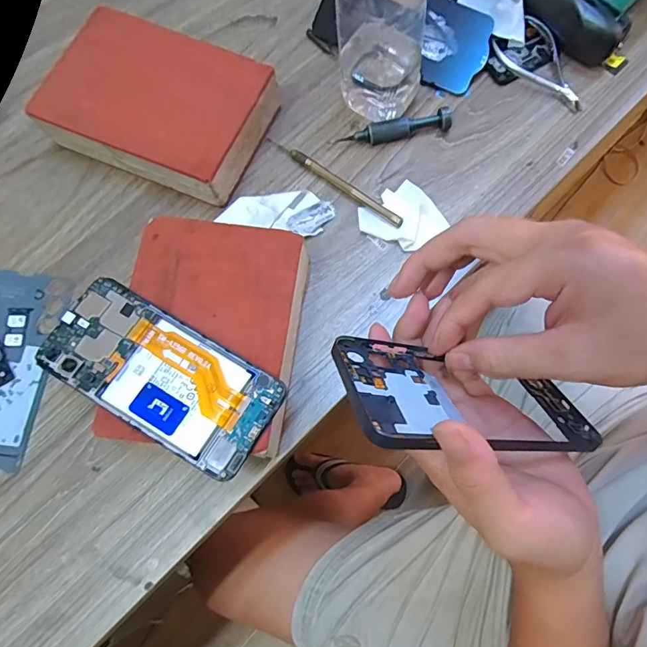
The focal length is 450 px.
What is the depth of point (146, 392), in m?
0.292
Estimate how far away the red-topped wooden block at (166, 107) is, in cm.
37.2
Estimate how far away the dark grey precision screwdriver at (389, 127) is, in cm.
38.6
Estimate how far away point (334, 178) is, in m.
0.377
